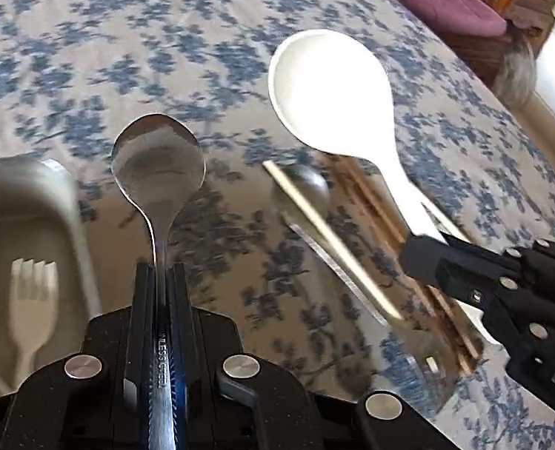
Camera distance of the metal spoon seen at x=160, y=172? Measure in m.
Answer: 0.14 m
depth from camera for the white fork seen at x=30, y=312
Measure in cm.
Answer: 22 cm
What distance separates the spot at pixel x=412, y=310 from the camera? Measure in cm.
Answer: 31 cm
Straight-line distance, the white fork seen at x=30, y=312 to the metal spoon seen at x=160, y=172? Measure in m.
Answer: 0.14 m
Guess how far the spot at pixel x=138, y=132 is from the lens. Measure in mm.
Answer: 141 mm
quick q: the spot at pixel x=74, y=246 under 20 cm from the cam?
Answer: nope
